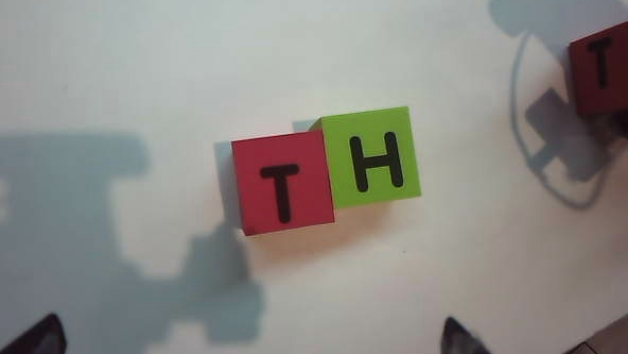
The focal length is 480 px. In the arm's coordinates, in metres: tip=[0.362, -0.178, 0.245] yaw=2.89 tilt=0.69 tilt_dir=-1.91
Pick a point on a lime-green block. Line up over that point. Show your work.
Lime-green block: pixel (370, 157)
Where the gripper would land: (256, 263)
Offset right in the picture ≈ 0.061 m
Offset up in the picture ≈ 0.061 m
Picture right, in the arm's axes = (cos(yaw), sin(yaw)) = (cos(2.89), sin(2.89)) = (-0.969, 0.249)
Picture up, in the arm's axes = (-sin(yaw), cos(yaw)) = (-0.249, -0.969)
Move = offset right × picture right + offset up × picture up = 0.061 × (-0.969, 0.249) + 0.061 × (-0.249, -0.969) = (-0.074, -0.044) m
New position = tip + move = (0.362, -0.178) + (-0.074, -0.044) = (0.288, -0.222) m
Distance to move = √((-0.074)² + (-0.044)²) = 0.086 m
Lined up before the move (within 0.02 m)? 0.086 ≥ 0.02, so no
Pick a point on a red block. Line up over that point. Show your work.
Red block: pixel (283, 183)
Where the gripper would land: (256, 263)
Offset right in the picture ≈ 0.012 m
Offset up in the picture ≈ 0.044 m
Picture right, in the arm's axes = (cos(yaw), sin(yaw)) = (cos(2.89), sin(2.89)) = (-0.969, 0.249)
Picture up, in the arm's axes = (-sin(yaw), cos(yaw)) = (-0.249, -0.969)
Move = offset right × picture right + offset up × picture up = 0.012 × (-0.969, 0.249) + 0.044 × (-0.249, -0.969) = (-0.023, -0.040) m
New position = tip + move = (0.362, -0.178) + (-0.023, -0.040) = (0.339, -0.218) m
Distance to move = √((-0.023)² + (-0.040)²) = 0.046 m
Lined up before the move (within 0.02 m)? 0.046 ≥ 0.02, so no
